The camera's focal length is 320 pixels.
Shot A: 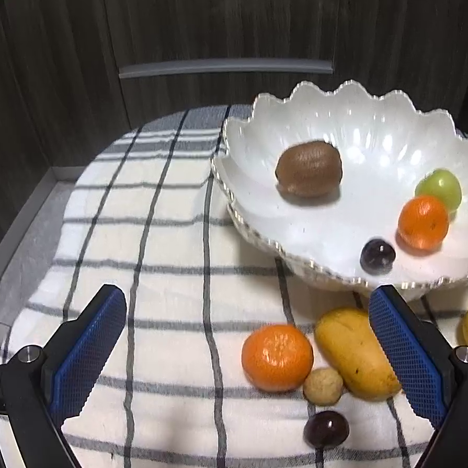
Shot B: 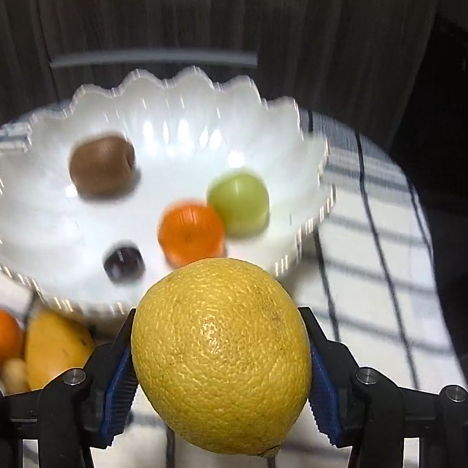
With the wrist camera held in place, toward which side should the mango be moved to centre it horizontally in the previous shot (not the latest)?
left
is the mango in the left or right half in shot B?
left
